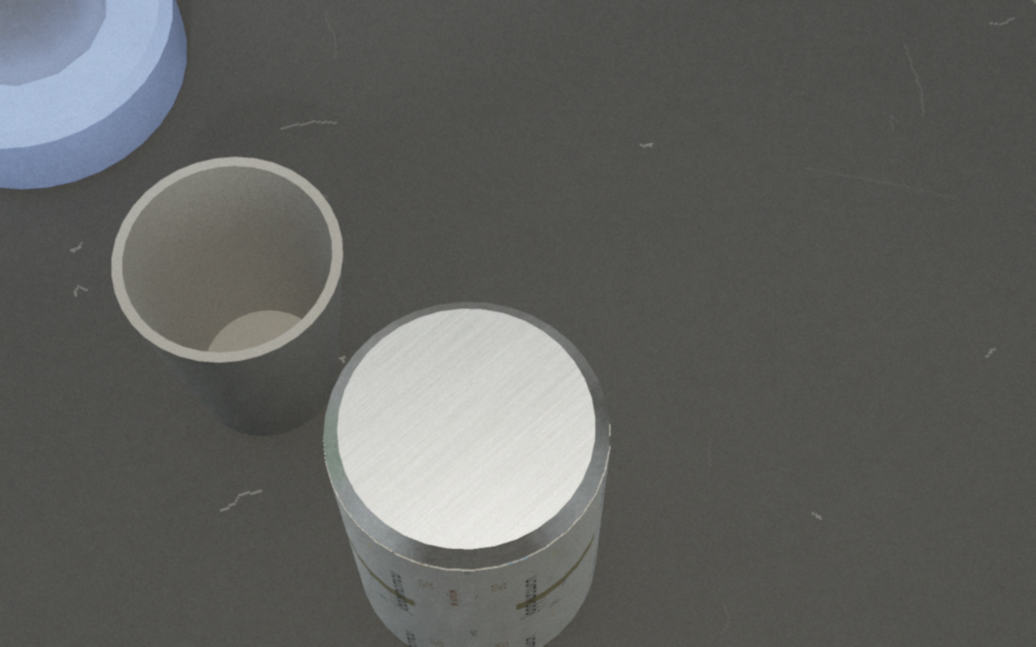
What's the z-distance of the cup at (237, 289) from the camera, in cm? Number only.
55.0
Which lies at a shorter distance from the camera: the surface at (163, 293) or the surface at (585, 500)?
surface at (585, 500)
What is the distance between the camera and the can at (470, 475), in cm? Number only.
42.6
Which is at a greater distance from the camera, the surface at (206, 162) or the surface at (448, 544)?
surface at (206, 162)
